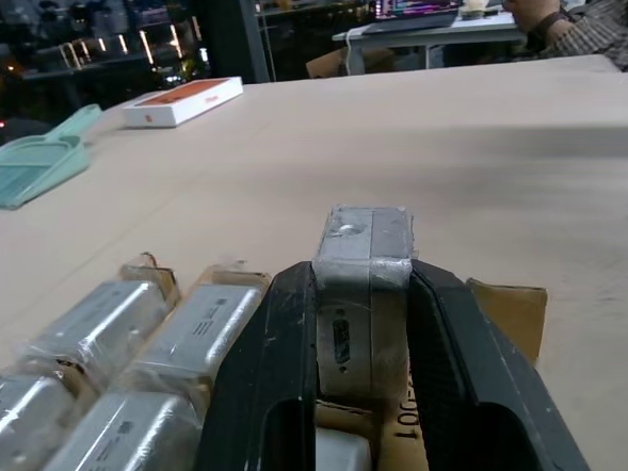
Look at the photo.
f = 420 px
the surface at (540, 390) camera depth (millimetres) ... 61
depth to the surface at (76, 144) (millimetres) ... 475
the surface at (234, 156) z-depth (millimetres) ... 412
